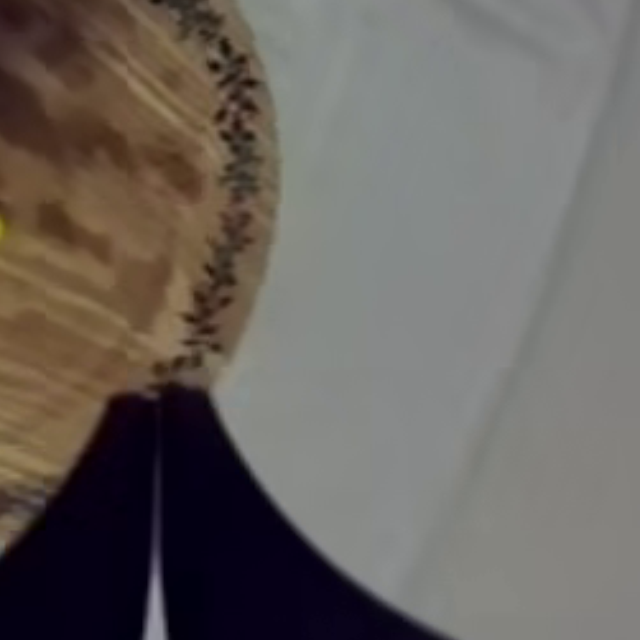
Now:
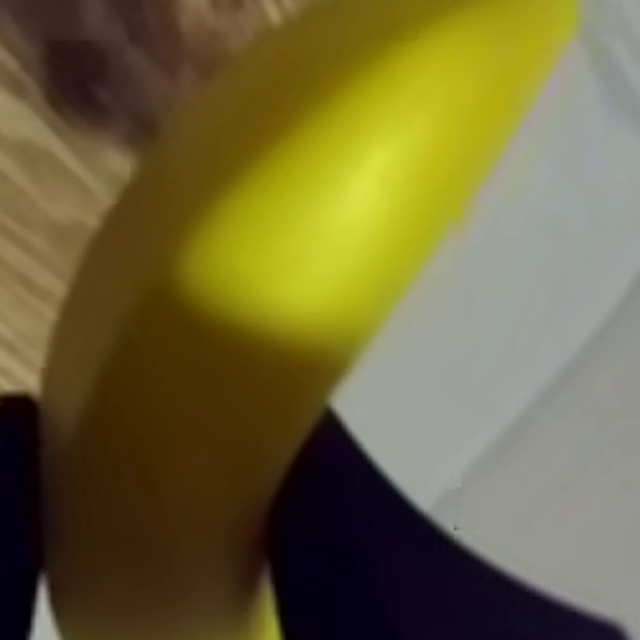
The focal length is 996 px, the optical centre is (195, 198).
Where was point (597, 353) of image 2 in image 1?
[562, 273]
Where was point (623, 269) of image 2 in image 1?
[556, 188]
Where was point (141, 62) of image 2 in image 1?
[22, 157]
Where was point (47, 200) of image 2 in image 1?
out of view
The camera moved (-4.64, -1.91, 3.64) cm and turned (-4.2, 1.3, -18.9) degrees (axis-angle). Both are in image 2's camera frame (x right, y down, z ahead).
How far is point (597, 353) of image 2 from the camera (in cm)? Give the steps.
Same point in image 1: (562, 273)
Lens distortion: too large to triangulate
Estimated depth ≈ 54.3 cm
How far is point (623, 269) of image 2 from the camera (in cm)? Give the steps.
Same point in image 1: (556, 188)
Lens distortion: too large to triangulate
Estimated depth ≈ 53.0 cm
